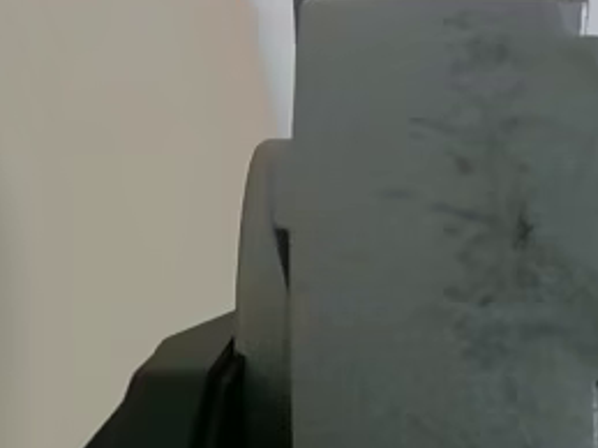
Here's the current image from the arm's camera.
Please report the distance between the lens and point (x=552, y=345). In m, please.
roughly 0.070 metres
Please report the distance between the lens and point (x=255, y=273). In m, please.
roughly 0.085 metres
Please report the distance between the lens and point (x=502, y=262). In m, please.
roughly 0.074 metres
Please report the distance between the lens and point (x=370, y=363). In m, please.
roughly 0.072 metres
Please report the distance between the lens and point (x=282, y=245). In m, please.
roughly 0.076 metres
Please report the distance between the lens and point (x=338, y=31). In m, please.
roughly 0.090 metres
